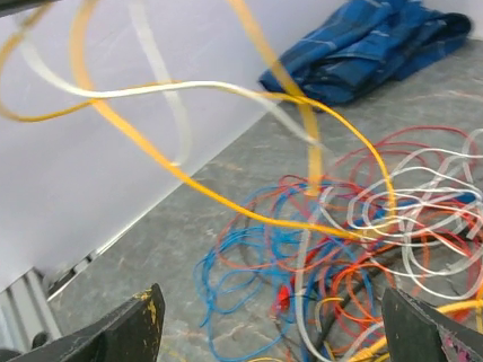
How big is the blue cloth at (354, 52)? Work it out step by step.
True span ≈ 20.8 cm
Edges: (300, 85), (427, 9)
Span in pixels = √((427 − 300)² + (85 − 9)²) = 148 px
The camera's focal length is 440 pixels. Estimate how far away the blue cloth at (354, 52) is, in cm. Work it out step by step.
Depth = focal length × true span ÷ span in pixels = 440 × 20.8 ÷ 148 = 61.8 cm
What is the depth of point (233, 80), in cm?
73.2
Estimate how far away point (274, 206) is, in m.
0.573
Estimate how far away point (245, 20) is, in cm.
68.4
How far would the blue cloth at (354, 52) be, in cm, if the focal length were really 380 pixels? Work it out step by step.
Depth = focal length × true span ÷ span in pixels = 380 × 20.8 ÷ 148 = 53.4 cm
